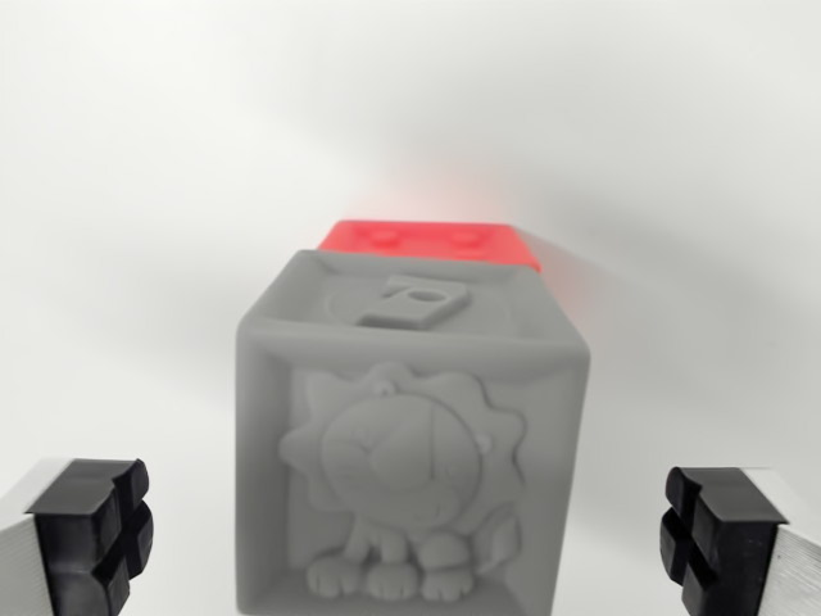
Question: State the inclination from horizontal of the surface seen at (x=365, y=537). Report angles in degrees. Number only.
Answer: 2

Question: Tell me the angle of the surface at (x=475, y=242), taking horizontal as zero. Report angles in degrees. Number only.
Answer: 85

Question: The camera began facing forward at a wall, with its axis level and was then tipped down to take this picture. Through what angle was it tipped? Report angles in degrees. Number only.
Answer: 74

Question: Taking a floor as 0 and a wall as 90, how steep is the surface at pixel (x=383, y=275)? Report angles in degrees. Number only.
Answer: 83

